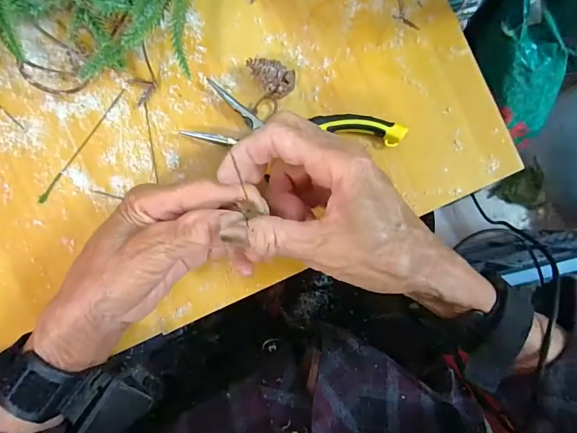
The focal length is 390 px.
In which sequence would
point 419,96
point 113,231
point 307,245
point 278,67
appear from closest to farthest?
1. point 307,245
2. point 113,231
3. point 278,67
4. point 419,96

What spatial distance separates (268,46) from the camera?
0.944 ft

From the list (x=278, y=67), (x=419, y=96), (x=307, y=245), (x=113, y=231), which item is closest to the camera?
(x=307, y=245)

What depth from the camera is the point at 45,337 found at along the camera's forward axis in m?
0.222

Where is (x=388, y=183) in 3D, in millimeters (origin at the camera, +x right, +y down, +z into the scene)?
(53, -18, 206)

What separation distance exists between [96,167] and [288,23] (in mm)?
176

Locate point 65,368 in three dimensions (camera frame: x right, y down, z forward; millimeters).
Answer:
(-131, 89, 228)

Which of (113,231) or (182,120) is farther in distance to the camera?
(182,120)

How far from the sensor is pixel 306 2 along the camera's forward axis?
290 millimetres

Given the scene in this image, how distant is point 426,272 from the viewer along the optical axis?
0.672 ft

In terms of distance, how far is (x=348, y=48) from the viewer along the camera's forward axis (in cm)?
28.9

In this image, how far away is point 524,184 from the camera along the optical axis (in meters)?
0.826

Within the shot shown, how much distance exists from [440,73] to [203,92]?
177 mm

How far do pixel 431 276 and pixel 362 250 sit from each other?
4.2 centimetres

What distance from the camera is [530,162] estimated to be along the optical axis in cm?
79.8

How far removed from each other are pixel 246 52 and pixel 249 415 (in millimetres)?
268

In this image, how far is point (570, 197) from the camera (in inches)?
32.06

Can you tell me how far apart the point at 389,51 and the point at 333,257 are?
180 millimetres

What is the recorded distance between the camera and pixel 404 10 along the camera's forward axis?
29.1 centimetres

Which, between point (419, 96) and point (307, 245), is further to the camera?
point (419, 96)

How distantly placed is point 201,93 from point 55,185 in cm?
12.4

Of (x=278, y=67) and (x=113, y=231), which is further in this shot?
(x=278, y=67)

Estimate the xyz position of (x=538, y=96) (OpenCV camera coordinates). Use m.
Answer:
(0.347, -0.166, 0.540)
